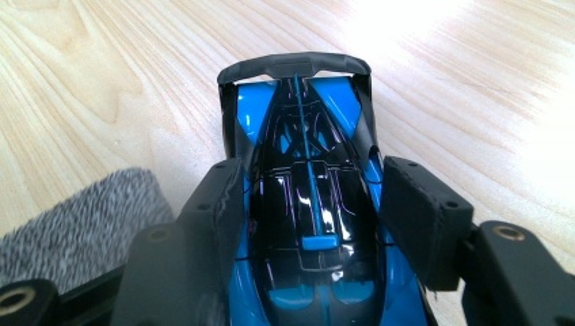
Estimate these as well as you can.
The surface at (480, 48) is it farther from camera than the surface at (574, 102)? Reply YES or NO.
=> YES
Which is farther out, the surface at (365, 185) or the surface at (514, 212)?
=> the surface at (514, 212)
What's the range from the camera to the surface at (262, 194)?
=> 8.9 cm
